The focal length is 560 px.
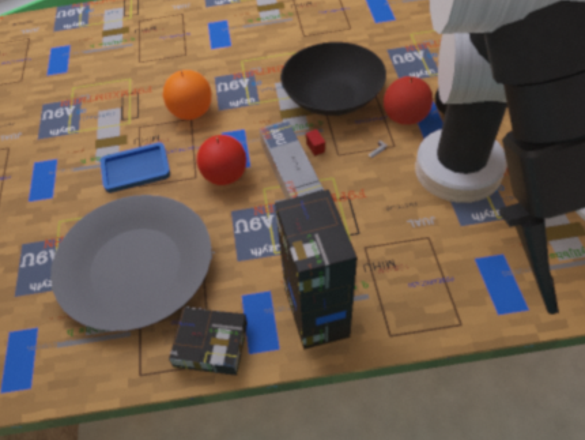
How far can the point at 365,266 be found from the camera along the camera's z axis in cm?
75.9

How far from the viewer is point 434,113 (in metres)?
0.932

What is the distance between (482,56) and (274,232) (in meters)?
0.346

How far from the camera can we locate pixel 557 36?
322mm

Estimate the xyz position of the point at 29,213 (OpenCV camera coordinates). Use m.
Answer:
(-0.409, -0.011, 0.845)

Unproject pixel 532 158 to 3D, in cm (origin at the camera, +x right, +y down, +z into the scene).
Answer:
(14.9, -3.8, 35.9)

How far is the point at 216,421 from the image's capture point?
137.8 centimetres

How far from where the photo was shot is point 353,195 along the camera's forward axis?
83.6 cm

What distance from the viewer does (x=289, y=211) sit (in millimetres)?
590

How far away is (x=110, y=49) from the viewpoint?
1089 millimetres

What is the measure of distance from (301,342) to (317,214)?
0.192m

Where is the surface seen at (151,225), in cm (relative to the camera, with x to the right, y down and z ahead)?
(-20.8, 0.8, 81.1)

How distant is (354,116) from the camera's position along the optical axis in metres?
0.938

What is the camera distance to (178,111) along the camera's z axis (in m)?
0.912

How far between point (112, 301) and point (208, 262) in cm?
14.2
